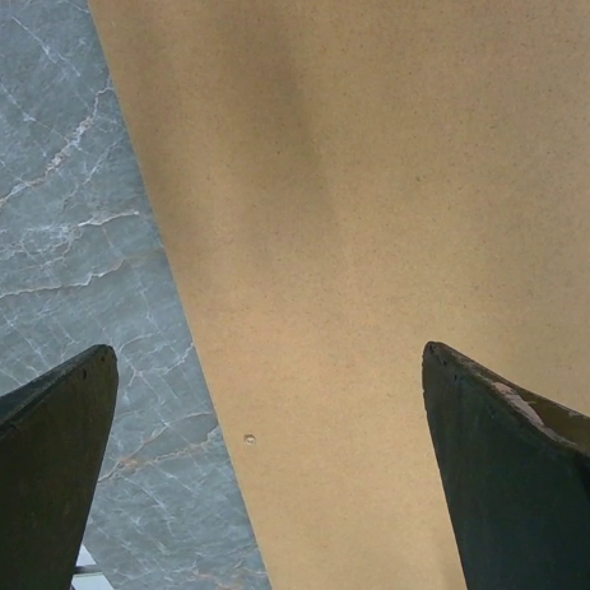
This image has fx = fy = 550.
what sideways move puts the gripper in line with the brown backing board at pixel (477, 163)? 6.9 cm right
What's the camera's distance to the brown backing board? 18.0 cm
